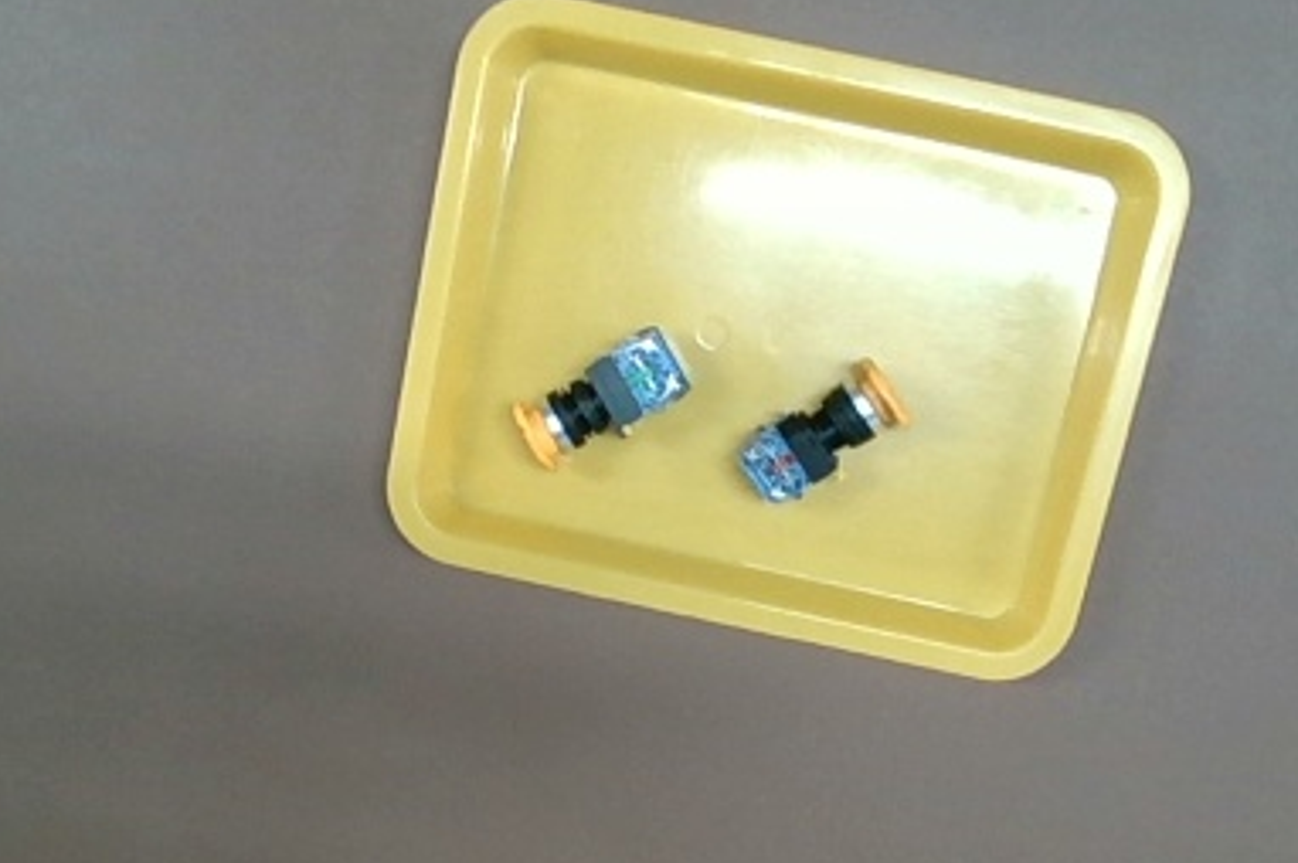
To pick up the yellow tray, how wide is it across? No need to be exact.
Roughly 327 mm.
